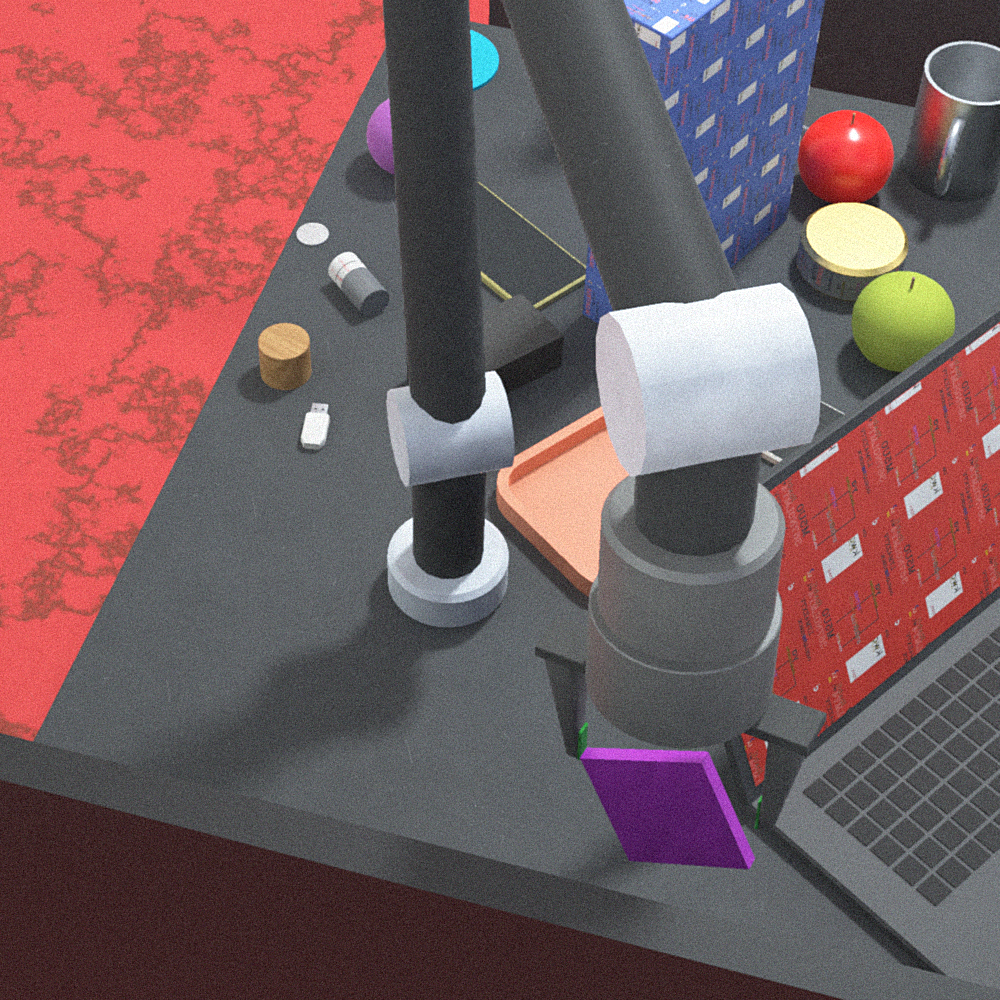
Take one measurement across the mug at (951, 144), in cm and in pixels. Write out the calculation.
Physical size ≈ 12.8 cm
Opposite edges: (951, 43), (951, 201)
Size in pixels = 201 − 43 = 158 px
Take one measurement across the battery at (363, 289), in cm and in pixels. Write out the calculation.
Physical size ≈ 5.6 cm
Opposite edges: (336, 257), (381, 310)
Size in pixels = √((381 − 336)² + (310 − 257)²) = 70 px
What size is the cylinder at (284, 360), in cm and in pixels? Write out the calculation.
Physical size ≈ 4.9 cm
Opposite edges: (282, 323), (286, 389)
Size in pixels = √((286 − 282)² + (389 − 323)²) = 66 px
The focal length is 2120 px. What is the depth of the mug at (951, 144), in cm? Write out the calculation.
Depth = focal length × physical size ÷ size in pixels = 2120 × 12.8 ÷ 158 = 171.7 cm
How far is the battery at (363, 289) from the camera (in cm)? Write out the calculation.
Depth = focal length × physical size ÷ size in pixels = 2120 × 5.6 ÷ 70 = 169.6 cm
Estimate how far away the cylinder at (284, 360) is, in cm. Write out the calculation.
Depth = focal length × physical size ÷ size in pixels = 2120 × 4.9 ÷ 66 = 157.4 cm
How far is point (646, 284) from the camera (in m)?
0.812
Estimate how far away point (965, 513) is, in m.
1.425
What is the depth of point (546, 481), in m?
1.542
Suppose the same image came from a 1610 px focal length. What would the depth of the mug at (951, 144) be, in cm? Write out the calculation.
Depth = focal length × physical size ÷ size in pixels = 1610 × 12.8 ÷ 158 = 130.4 cm
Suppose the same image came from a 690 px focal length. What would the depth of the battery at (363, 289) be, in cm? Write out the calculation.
Depth = focal length × physical size ÷ size in pixels = 690 × 5.6 ÷ 70 = 55.2 cm
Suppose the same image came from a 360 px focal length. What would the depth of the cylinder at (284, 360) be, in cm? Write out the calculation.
Depth = focal length × physical size ÷ size in pixels = 360 × 4.9 ÷ 66 = 26.7 cm
